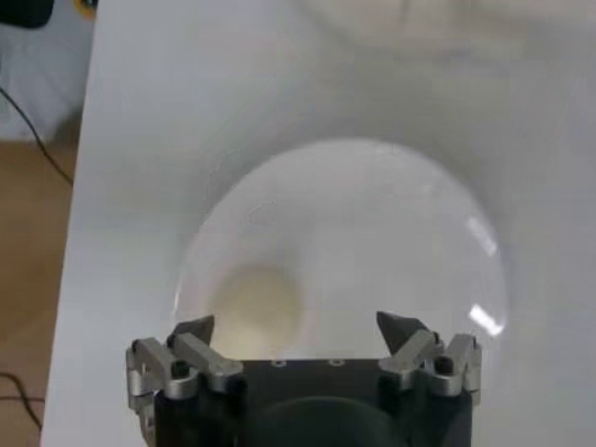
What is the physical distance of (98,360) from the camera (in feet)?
1.139

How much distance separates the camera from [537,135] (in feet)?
1.354

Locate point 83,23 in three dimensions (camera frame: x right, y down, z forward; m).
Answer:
(-0.428, -0.397, 0.777)

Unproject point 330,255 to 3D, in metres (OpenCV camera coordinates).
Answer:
(0.030, 0.030, 0.377)

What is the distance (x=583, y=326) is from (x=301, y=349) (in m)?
0.309

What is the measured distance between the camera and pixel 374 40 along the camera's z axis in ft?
1.234

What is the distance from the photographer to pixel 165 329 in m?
0.357

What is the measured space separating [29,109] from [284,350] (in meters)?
0.753

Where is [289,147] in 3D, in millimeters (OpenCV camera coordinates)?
(-8, -69, 367)

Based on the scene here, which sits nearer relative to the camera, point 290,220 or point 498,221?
point 290,220

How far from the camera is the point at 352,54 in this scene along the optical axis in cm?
37.3

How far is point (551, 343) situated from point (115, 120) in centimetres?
48.7

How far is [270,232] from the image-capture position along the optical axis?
0.362 metres

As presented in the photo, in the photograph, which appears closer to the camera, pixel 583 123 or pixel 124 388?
pixel 124 388

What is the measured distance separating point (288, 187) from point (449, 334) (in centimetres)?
21.9

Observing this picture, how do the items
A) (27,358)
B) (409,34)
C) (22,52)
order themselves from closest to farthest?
(409,34) → (22,52) → (27,358)

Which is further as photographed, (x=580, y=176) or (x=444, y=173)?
(x=580, y=176)

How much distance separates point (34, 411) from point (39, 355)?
0.516 ft

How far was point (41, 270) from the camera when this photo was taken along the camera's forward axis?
3.366 feet

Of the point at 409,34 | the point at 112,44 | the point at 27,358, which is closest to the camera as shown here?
the point at 112,44

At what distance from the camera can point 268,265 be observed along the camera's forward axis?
0.366 metres

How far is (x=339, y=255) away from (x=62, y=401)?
283mm

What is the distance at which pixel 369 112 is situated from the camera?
37.9cm
